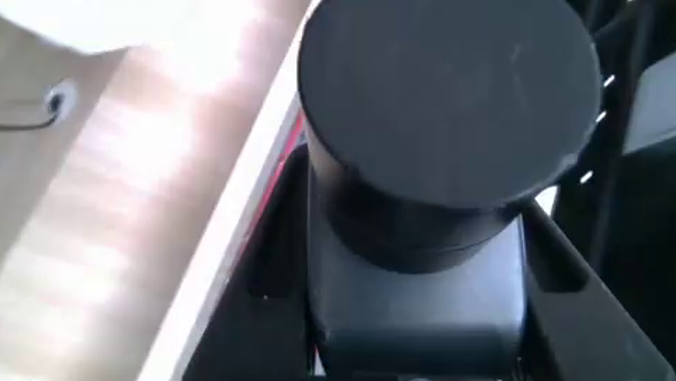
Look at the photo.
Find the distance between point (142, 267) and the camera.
60.4 centimeters

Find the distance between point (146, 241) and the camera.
61.0 centimeters

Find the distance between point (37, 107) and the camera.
49.5 centimeters

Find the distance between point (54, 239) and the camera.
59.2 centimeters

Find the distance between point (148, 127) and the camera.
63.5 centimeters

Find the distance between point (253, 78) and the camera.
67.4 centimeters

